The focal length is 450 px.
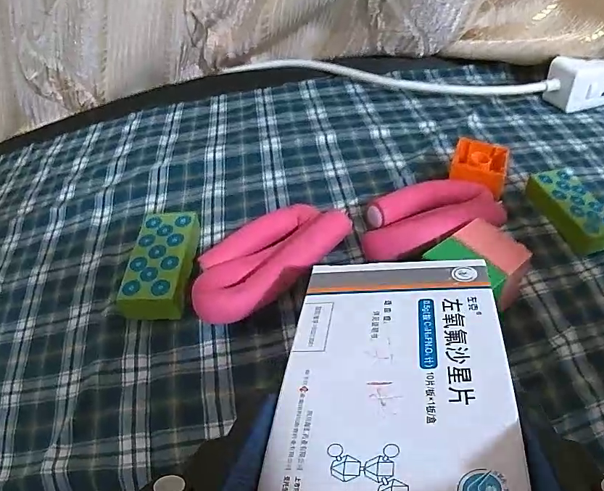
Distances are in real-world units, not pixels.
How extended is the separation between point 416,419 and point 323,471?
0.026 m

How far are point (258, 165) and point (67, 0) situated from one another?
0.248m

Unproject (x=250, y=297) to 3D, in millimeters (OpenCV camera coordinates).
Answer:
(-22, 22, 187)

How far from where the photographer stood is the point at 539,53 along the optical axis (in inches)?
13.04

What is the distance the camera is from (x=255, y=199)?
0.859ft

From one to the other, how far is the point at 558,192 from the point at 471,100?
0.144m

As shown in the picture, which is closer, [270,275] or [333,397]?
[333,397]

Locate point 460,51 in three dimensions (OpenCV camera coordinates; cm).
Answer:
(13.8, -18.2, 36.7)

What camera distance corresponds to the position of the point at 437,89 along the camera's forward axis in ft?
1.084

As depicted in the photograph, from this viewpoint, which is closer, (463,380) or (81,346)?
(463,380)

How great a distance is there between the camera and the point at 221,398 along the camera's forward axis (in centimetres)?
17.3

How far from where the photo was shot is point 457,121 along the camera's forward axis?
1.028 ft

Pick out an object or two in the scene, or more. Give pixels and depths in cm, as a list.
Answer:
- plaid cloth [27,370]: 19.0 cm
- white medicine box [397,413]: 10.2 cm

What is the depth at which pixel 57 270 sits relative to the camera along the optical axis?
237 millimetres

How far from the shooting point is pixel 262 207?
0.257 meters

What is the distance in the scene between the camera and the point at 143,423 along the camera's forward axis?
0.166 meters

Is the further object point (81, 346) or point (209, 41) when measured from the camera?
point (209, 41)

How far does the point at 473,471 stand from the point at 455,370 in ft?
0.101
